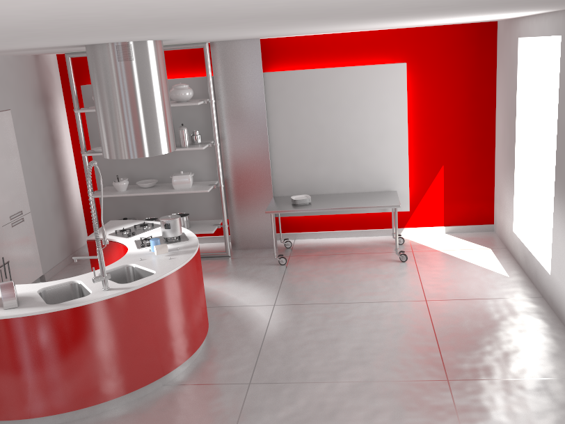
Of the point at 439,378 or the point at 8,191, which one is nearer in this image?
the point at 439,378

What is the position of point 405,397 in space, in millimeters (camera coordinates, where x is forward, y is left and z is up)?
(4363, -879, -1330)

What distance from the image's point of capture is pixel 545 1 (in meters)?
3.31

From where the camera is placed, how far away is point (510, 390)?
4344mm

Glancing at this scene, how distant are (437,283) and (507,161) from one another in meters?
1.78

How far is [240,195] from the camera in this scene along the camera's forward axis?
7.83 metres

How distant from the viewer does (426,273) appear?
6671 millimetres

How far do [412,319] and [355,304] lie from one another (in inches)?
25.3

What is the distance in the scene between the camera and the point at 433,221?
26.3 ft

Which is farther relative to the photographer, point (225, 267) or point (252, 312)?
point (225, 267)

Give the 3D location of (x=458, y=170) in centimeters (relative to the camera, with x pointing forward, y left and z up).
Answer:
(780, -223, 52)

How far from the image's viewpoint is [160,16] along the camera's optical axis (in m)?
2.36

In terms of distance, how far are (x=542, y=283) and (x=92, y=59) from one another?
14.9 ft

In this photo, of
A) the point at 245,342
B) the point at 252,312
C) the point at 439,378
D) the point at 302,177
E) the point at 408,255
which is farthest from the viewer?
the point at 302,177

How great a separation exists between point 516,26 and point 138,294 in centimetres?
474

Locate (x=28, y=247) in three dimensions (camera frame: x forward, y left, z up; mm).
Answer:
(7123, 2894, -407)

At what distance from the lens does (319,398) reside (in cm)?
445

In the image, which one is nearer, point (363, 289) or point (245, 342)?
point (245, 342)

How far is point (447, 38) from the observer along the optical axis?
24.3 feet

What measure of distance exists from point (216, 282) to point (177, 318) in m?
2.09

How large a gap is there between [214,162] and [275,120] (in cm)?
95

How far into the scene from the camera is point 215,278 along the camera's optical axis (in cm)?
707

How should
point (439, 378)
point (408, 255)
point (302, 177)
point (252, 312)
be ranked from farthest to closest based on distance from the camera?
point (302, 177) → point (408, 255) → point (252, 312) → point (439, 378)
